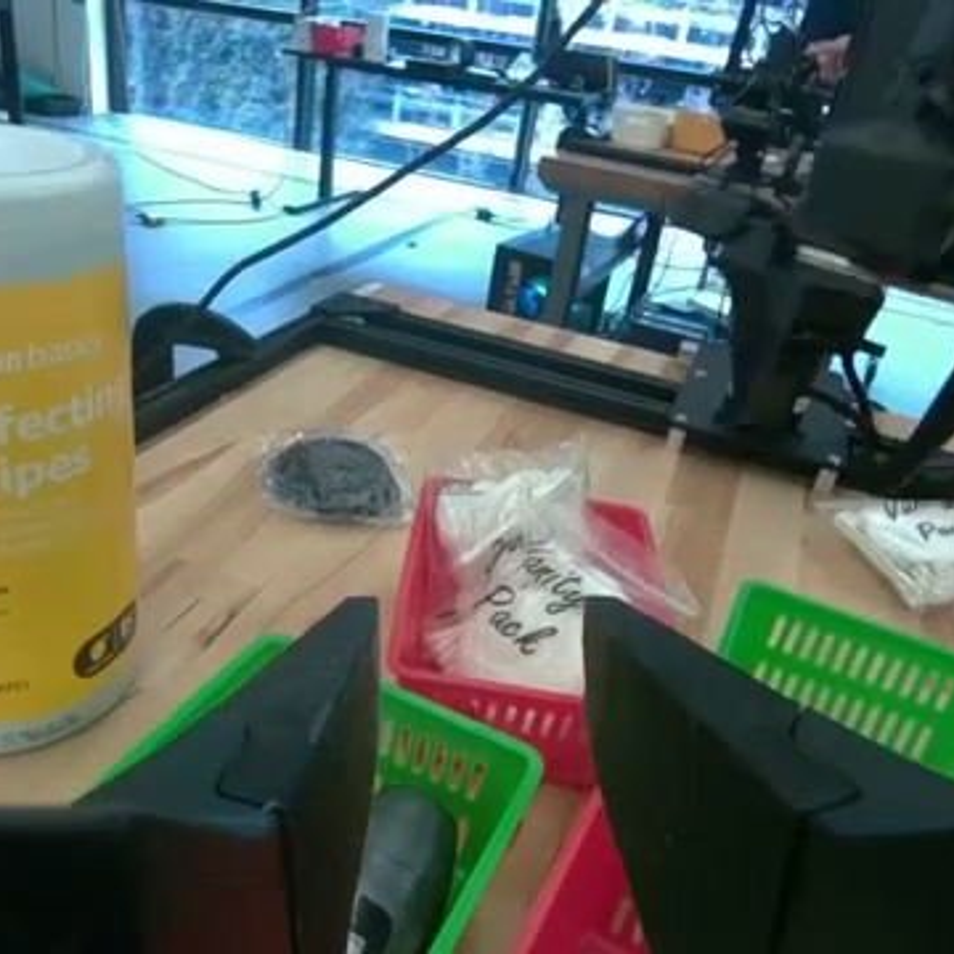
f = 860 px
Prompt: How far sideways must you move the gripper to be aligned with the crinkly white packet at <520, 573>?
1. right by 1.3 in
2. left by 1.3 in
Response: 1. right by 1.3 in

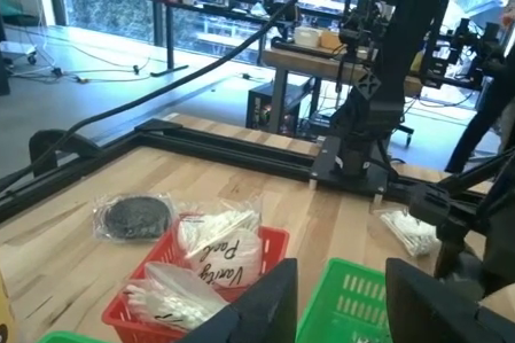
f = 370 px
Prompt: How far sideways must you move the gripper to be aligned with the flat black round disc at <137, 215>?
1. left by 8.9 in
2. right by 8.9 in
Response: 1. left by 8.9 in

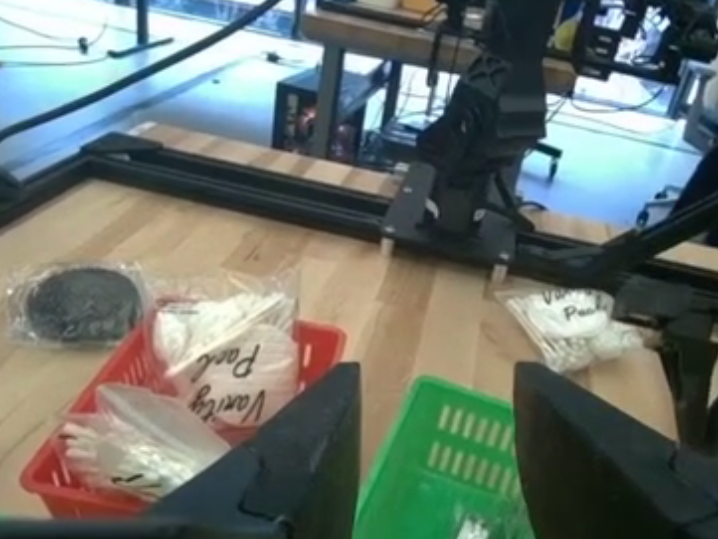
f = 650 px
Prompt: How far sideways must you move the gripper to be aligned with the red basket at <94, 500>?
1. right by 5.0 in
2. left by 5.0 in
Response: 2. left by 5.0 in

